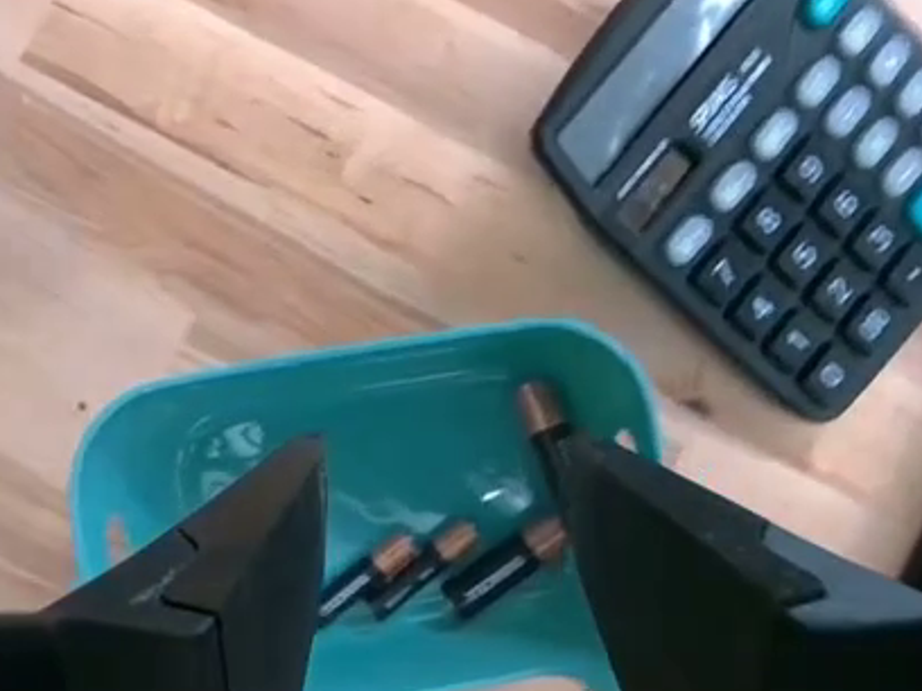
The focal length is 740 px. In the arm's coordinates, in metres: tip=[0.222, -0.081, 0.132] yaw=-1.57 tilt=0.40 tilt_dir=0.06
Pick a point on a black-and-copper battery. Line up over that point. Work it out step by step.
Black-and-copper battery: at (532, 549)
Going straight down, the gripper lands at: (433, 410)
Error right in the picture ≈ 0.033 m
Error up in the picture ≈ -0.046 m
Picture right, in the arm's axes = (cos(yaw), sin(yaw)) = (cos(-1.57), sin(-1.57)) = (0.001, -1.000)
Picture up, in the arm's axes = (-sin(yaw), cos(yaw)) = (1.000, 0.001)
Move = error right * picture right + error up * picture up = 0.033 * (0.001, -1.000) + (-0.046) * (1.000, 0.001) = (-0.046, -0.033) m
Goal = tip + move = (0.222, -0.081) + (-0.046, -0.033) = (0.176, -0.114) m
Length of the move = sqrt((-0.046)^2 + (-0.033)^2) = 0.057 m
Lined up before moving (within 0.02 m)? 0.057 >= 0.02, so no
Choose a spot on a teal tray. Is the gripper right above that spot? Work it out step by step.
Teal tray: at (405, 400)
Going straight down, the gripper lands at: (433, 410)
Error right in the picture ≈ -0.009 m
Error up in the picture ≈ 0.004 m
Picture right, in the arm's axes = (cos(yaw), sin(yaw)) = (cos(-1.57), sin(-1.57)) = (0.001, -1.000)
Picture up, in the arm's axes = (-sin(yaw), cos(yaw)) = (1.000, 0.001)
Move = error right * picture right + error up * picture up = -0.009 * (0.001, -1.000) + 0.004 * (1.000, 0.001) = (0.004, 0.009) m
Goal = tip + move = (0.222, -0.081) + (0.004, 0.009) = (0.226, -0.072) m
Length of the move = sqrt(0.004^2 + 0.009^2) = 0.010 m
Lined up (within 0.02 m)? 0.010 < 0.02, so yes
